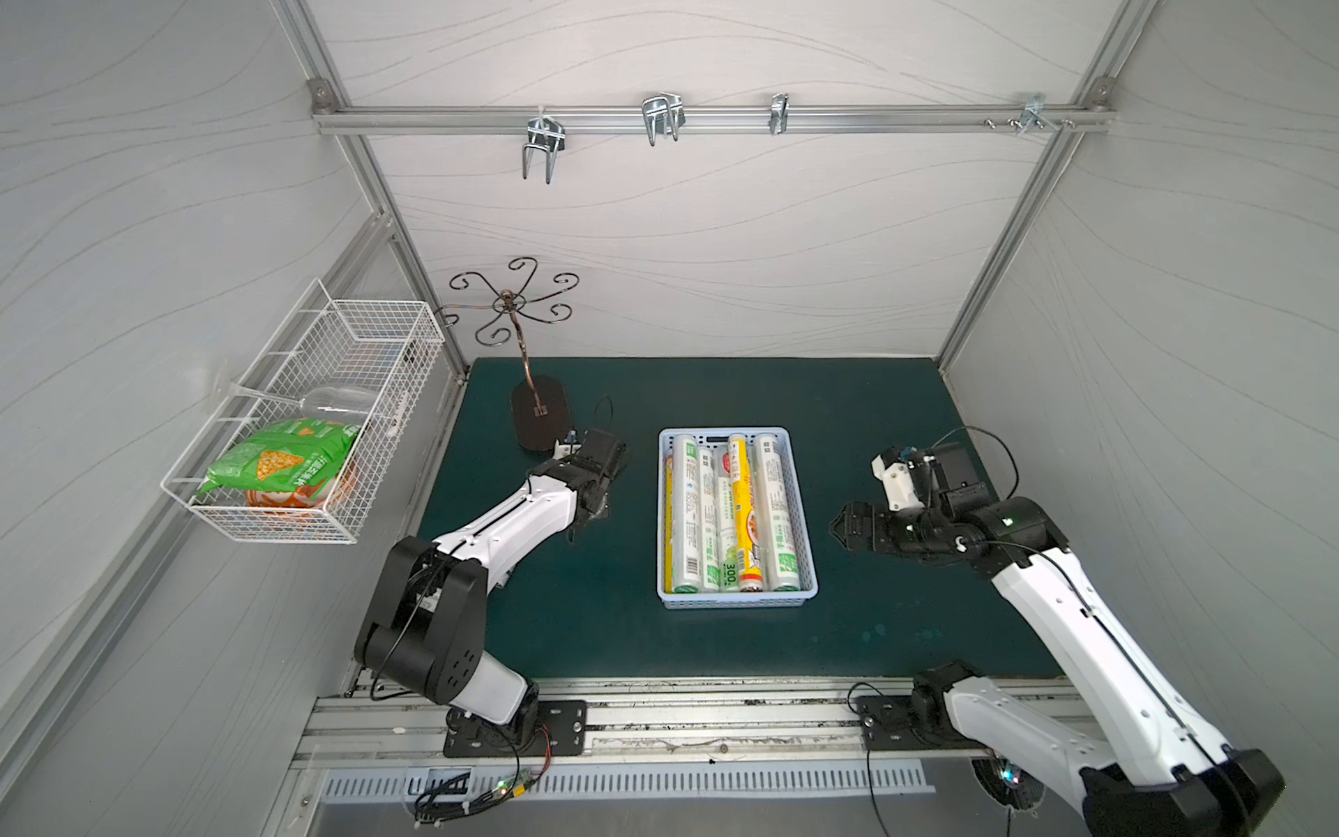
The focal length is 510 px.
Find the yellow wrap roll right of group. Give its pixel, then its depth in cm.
(668, 460), 101.9 cm
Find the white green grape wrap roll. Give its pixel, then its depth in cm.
(710, 462), 100.8 cm
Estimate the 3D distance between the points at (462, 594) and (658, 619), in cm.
48.0
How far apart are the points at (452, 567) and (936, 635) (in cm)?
76.7
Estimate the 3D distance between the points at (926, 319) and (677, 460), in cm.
68.7
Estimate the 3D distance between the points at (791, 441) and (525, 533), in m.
0.591
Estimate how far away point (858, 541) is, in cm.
68.0
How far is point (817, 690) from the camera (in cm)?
80.5
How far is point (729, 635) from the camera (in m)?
0.841
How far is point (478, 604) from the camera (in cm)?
44.8
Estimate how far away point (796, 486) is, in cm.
92.8
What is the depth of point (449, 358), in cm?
120.3
